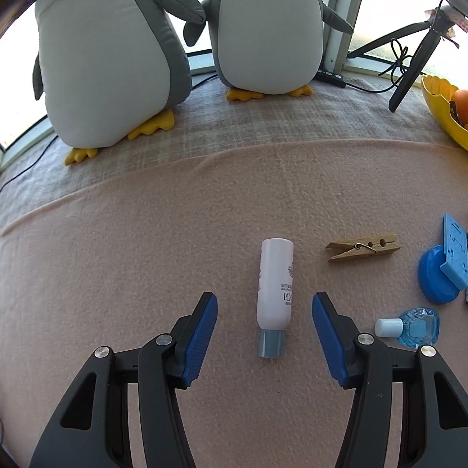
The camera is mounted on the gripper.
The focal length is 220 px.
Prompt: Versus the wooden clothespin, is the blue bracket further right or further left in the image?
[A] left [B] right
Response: B

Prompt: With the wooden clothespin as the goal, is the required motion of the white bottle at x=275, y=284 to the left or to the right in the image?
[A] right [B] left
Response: A

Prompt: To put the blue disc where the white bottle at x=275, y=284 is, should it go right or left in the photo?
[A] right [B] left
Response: B

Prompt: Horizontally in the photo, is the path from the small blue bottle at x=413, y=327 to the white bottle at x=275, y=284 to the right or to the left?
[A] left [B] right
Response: A

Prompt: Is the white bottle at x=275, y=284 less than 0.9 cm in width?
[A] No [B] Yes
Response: A

